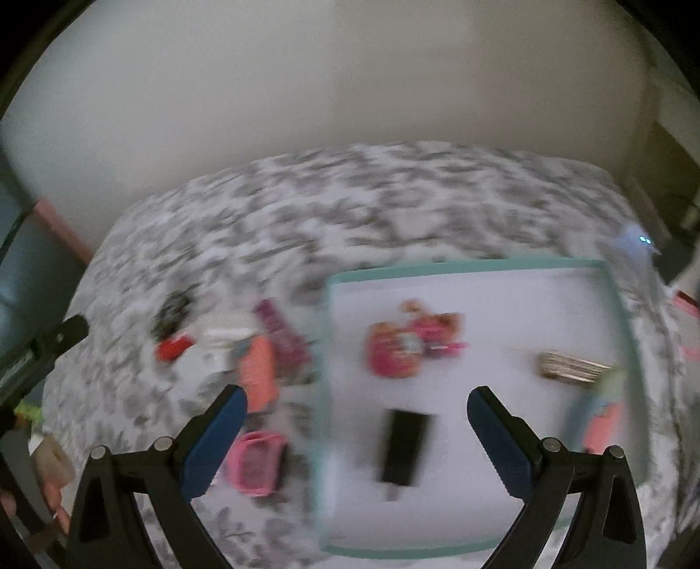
The range from the camera to the surface at 358,511 is seven inches.
Compared with the surface at 537,261, the surface at 302,246 is farther from the lens by four inches.
The camera depth at the surface at 516,208 is eleven inches.
The distance from the camera to the surface at 318,384 is eight inches.
Relative to the camera, the surface at 254,463 sits at a depth of eight inches.
The camera is separated from the surface at 249,145 by eighteen inches.
